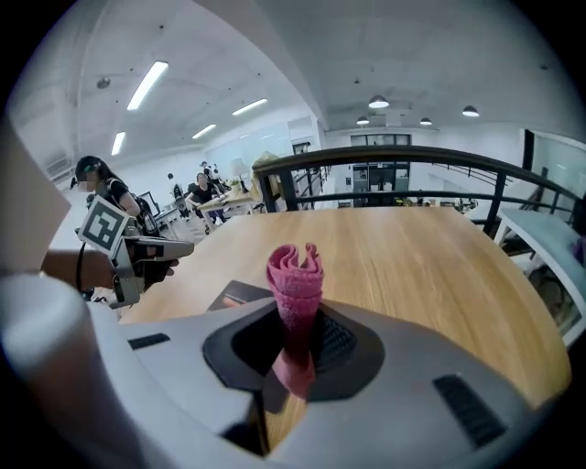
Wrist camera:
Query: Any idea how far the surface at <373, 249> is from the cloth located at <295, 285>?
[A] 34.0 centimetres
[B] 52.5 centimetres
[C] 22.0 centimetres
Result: A
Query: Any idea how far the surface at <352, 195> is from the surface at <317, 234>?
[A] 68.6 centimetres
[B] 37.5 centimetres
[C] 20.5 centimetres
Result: B
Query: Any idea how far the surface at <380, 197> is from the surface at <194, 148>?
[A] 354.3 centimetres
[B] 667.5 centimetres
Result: B
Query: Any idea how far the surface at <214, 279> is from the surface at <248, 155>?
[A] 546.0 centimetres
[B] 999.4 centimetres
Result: A
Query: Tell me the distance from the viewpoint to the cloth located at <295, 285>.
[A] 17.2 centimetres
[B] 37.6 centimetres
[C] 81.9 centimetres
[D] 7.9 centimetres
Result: D
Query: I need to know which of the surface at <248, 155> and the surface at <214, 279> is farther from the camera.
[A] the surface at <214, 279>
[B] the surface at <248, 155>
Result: B
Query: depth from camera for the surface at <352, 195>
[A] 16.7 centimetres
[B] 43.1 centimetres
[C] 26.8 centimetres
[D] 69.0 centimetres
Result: D
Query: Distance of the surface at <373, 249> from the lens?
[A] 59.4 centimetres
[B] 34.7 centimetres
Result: B
